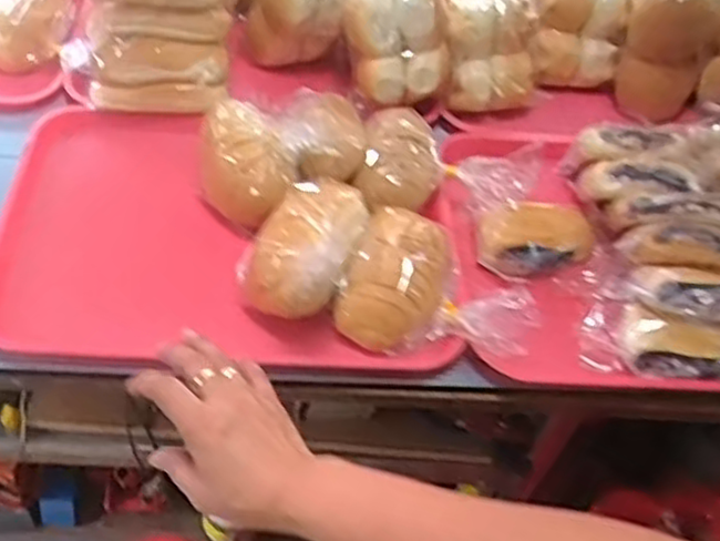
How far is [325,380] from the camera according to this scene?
0.64 m

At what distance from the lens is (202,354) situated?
0.53m

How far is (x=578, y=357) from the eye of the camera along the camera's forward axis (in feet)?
2.23

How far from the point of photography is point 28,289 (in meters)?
0.63

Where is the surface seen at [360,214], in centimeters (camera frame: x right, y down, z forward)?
(0.0, -4.8, 65.7)

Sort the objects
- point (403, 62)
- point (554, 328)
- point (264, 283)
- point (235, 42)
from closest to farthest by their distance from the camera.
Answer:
point (264, 283), point (554, 328), point (403, 62), point (235, 42)

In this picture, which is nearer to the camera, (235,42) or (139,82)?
(139,82)

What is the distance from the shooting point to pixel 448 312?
0.65 metres

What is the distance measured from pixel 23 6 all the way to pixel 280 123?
0.36 meters

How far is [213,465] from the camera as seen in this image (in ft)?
1.54

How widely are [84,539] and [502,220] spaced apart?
0.88m

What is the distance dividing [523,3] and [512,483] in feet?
1.96

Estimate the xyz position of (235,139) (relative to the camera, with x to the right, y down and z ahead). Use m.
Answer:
(-0.113, -0.119, 0.684)

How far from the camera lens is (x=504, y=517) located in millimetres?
417

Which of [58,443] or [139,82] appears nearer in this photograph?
[139,82]

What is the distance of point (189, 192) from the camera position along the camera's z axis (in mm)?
738

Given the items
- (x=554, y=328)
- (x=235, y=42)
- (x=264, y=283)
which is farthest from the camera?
(x=235, y=42)

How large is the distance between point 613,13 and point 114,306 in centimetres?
63.7

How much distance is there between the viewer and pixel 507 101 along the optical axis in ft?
2.84

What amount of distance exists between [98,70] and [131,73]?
0.04 metres

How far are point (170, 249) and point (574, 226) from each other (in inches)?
15.08

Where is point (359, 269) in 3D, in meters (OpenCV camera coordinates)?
(-0.001, -0.001, 0.644)

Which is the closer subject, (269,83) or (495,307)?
(495,307)
